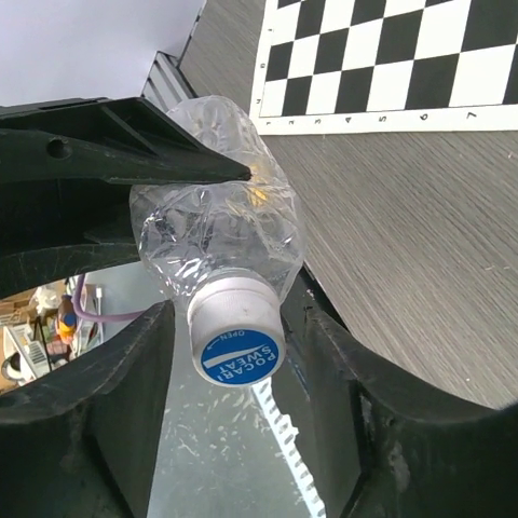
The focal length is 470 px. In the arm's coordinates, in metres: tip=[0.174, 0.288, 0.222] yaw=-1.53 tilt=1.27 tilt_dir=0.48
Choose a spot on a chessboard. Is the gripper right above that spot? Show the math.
Chessboard: pixel (376, 65)
Where the gripper would land: (236, 312)
Gap right in the picture ≈ -0.092 m, after correcting for the viewing angle (in raw pixels, the point is right of the landing spot)
Gap up in the picture ≈ 0.207 m
Picture right, in the arm's axes = (cos(yaw), sin(yaw)) = (cos(-1.53), sin(-1.53)) = (0.041, -0.999)
Picture up, in the arm's axes = (-sin(yaw), cos(yaw)) = (0.999, 0.041)
Move = gap right × picture right + gap up × picture up = -0.092 × (0.041, -0.999) + 0.207 × (0.999, 0.041) = (0.203, 0.100) m
Target = tip + move = (0.174, 0.288) + (0.203, 0.100) = (0.377, 0.388) m
Length of the move = √(0.203² + 0.100²) = 0.226 m
Lined up (within 0.02 m)? 0.226 ≥ 0.02, so no
